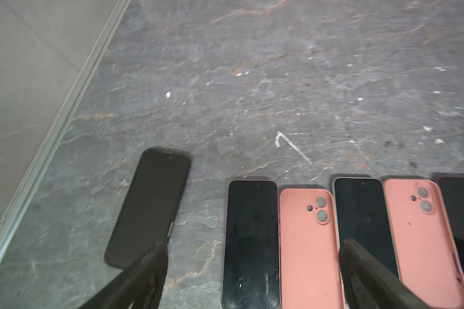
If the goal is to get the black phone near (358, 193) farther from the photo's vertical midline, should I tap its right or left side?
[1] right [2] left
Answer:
2
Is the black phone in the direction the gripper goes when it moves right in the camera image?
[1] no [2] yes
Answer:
2
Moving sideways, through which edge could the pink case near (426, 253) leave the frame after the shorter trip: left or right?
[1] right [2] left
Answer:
1
